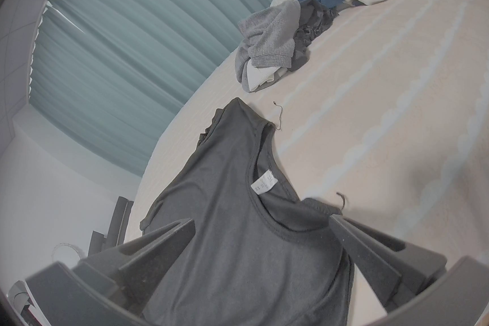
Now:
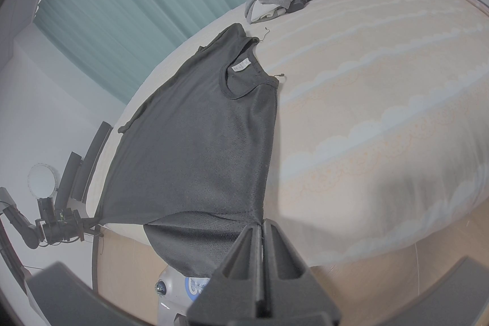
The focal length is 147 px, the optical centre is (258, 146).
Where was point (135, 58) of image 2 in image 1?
[137, 130]
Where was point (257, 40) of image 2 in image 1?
[272, 126]
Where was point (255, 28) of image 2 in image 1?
[260, 101]
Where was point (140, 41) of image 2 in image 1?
[138, 113]
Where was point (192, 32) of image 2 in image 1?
[186, 96]
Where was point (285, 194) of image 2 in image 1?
out of view
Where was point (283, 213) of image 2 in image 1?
out of view
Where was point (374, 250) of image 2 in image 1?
out of view
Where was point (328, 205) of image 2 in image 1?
out of view
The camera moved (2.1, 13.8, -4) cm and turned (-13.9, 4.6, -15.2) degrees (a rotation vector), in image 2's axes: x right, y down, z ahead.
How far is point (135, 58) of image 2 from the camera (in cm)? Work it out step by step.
In image 1: (137, 130)
Lens distortion: too large to triangulate
Depth by eye ~ 133.2 cm
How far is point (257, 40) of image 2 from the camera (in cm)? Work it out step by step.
In image 1: (272, 126)
Lens distortion: too large to triangulate
Depth by eye ~ 25.6 cm
